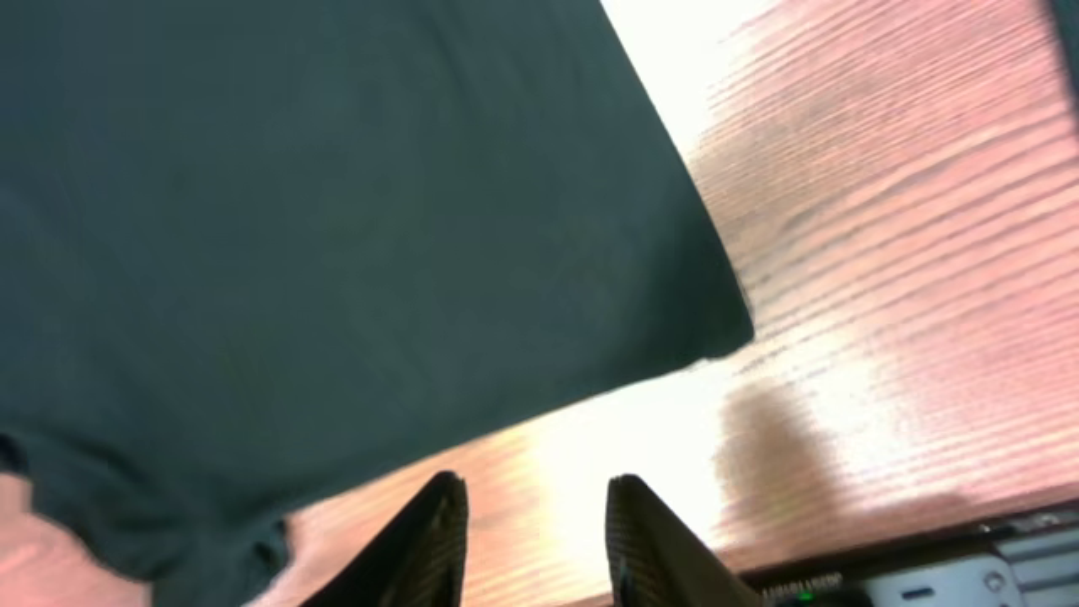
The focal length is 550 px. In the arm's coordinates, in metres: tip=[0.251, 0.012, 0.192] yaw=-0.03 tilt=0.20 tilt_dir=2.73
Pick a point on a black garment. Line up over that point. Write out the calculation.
Black garment: at (361, 245)
Where the gripper would land: (609, 233)
Error right in the picture: about -0.142 m
Error up in the picture: about -0.015 m
Picture right, in the arm's axes = (cos(yaw), sin(yaw)) = (cos(-0.03), sin(-0.03)) = (1.000, -0.030)
Picture up, in the arm's axes = (-sin(yaw), cos(yaw)) = (0.030, 1.000)
Move = error right * picture right + error up * picture up = -0.142 * (1.000, -0.030) + (-0.015) * (0.030, 1.000) = (-0.142, -0.011) m
Goal = tip + move = (0.251, 0.012) + (-0.142, -0.011) = (0.109, 0.001) m
Distance to move = sqrt((-0.142)^2 + (-0.011)^2) = 0.142 m
Already lined up (within 0.02 m)? 0.142 >= 0.02, so no
